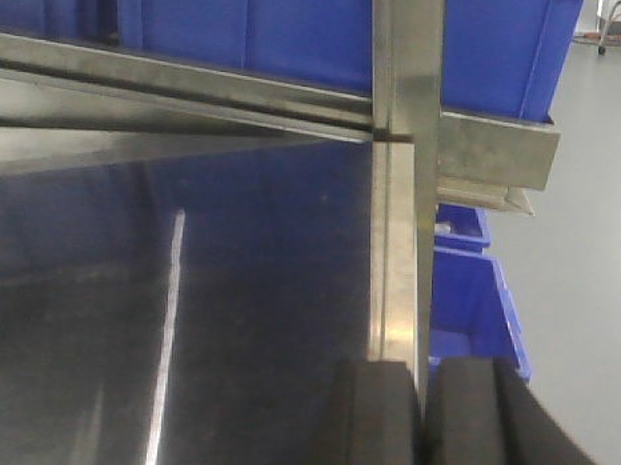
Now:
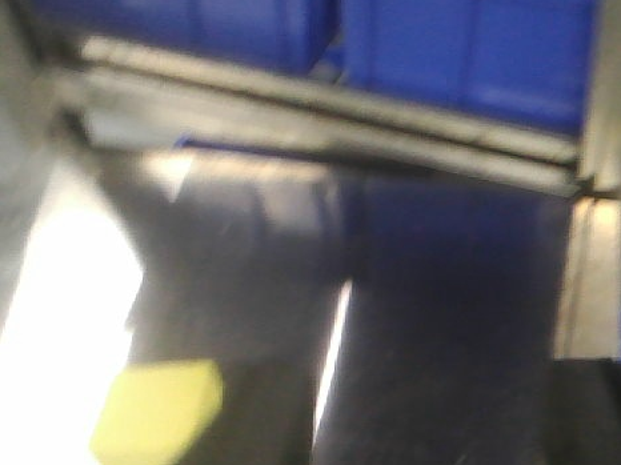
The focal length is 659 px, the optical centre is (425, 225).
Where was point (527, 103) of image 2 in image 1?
[310, 62]
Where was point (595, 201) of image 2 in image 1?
[391, 145]
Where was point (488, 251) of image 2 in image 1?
[275, 175]
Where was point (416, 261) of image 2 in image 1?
[193, 184]
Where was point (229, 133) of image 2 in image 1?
out of view
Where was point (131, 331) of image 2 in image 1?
out of view
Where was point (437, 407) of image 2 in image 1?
[212, 278]
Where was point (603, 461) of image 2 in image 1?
on the gripper
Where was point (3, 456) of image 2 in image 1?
out of view
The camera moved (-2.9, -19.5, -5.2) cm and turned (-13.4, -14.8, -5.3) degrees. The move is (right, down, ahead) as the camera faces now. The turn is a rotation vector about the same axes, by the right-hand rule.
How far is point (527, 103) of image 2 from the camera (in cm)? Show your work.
In image 1: (310, 62)
Lens distortion: small
With the camera's turn undone = (310, 62) rotated by (13.4, 14.8, 5.3) degrees = (504, -116)
Parallax in y = -116 - 103 = -219 px
Pixels from centre = -116 - 225 = -341 px
Depth = (focal length * move down - pixels from centre * move ahead) / parallax = (659 * (-19.5) - (-341) * (-5.2)) / (-219) = (-12850.5 - 1773.2) / (-219) = -14623.7 / (-219) = 66.8 cm
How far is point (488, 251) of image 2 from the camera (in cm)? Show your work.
In image 1: (275, 175)
Lens distortion: small
With the camera's turn undone = (275, 175) rotated by (13.4, 14.8, 5.3) degrees = (458, 11)
Parallax in y = 11 - 251 = -240 px
Pixels from centre = 11 - 225 = -214 px
Depth = (focal length * move down - pixels from centre * move ahead) / parallax = (659 * (-19.5) - (-214) * (-5.2)) / (-240) = (-12850.5 - 1112.8) / (-240) = -13963.3 / (-240) = 58.2 cm
